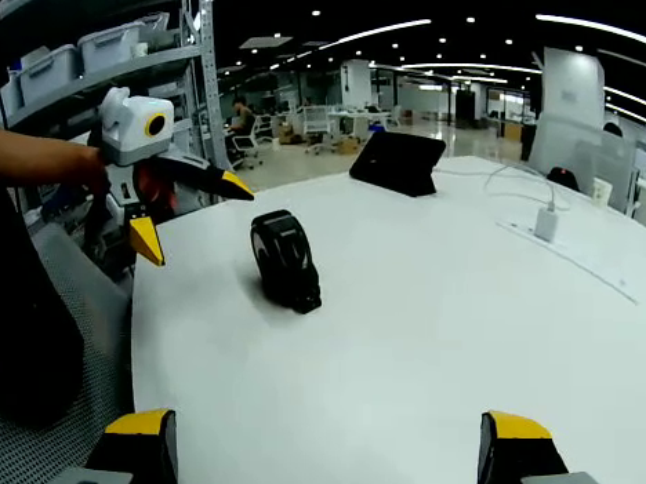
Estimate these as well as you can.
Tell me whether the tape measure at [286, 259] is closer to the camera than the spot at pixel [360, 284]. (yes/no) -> Yes.
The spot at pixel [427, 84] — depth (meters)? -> 4.936 meters.
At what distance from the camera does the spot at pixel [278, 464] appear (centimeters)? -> 15.2 centimeters.
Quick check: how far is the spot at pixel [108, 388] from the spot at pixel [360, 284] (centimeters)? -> 30.3 centimeters.
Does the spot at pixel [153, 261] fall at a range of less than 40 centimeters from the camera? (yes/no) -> Yes.
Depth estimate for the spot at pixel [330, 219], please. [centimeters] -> 49.5 centimeters.
